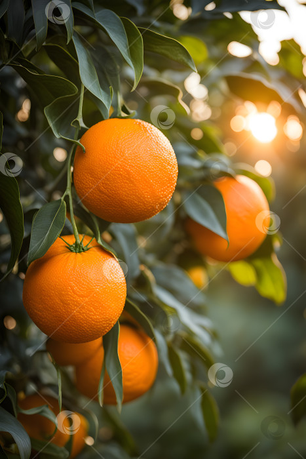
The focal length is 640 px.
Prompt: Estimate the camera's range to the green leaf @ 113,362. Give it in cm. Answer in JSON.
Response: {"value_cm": 50.7}

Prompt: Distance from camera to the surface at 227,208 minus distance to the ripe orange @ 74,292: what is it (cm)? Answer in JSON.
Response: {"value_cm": 17.1}

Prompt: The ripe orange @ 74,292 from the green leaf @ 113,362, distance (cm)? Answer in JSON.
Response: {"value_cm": 7.5}

